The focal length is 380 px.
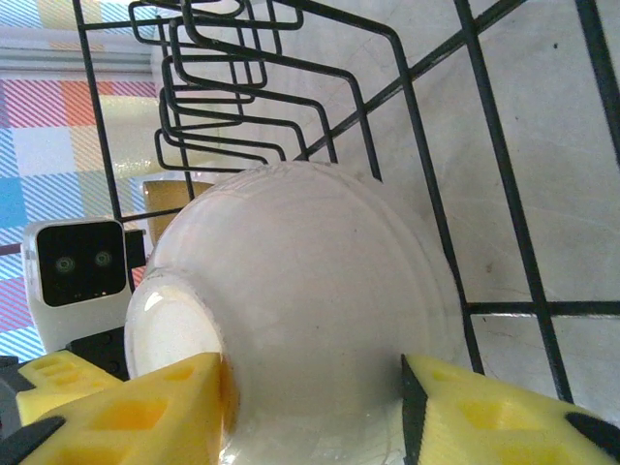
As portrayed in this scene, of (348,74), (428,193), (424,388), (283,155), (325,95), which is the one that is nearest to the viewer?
(424,388)

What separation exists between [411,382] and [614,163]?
7.7 cm

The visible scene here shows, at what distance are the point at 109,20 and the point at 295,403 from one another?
2.435 ft

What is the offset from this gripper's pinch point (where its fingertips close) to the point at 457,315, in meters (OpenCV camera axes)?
(0.041, -0.012, 0.014)

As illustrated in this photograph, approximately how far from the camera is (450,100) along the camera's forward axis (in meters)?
0.138

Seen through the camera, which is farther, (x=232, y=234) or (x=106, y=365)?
(x=106, y=365)

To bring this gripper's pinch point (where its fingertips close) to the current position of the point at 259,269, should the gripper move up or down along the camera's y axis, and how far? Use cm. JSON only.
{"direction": "up", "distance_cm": 2.7}

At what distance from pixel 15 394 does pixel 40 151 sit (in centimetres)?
70.2

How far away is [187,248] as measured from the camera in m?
0.100

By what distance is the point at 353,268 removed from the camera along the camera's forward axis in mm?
91

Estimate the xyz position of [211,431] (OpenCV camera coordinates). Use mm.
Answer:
(-21, 45, 85)

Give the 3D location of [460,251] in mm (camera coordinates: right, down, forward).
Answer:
(60, 7, 146)

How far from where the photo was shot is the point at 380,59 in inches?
6.56

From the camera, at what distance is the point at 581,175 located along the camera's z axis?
0.104 meters

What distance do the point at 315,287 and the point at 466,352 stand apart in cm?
9.4

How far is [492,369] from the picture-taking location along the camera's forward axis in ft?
0.466

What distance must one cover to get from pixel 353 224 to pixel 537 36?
78 millimetres

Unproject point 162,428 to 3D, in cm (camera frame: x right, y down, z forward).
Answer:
(-2.3, 3.1, 6.1)

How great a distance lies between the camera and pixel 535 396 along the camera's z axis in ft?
0.226

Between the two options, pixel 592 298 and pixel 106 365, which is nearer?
pixel 592 298

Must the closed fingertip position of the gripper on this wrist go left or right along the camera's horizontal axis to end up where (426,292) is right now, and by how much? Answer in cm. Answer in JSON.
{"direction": "right", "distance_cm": 3.0}

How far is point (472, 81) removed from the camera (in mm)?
129

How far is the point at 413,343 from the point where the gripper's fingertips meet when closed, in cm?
2.6

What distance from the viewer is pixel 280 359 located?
85 mm

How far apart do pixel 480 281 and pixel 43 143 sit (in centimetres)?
79.1

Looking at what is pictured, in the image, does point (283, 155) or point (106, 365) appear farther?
point (283, 155)

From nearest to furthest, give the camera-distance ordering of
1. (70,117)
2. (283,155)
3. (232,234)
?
(232,234), (283,155), (70,117)
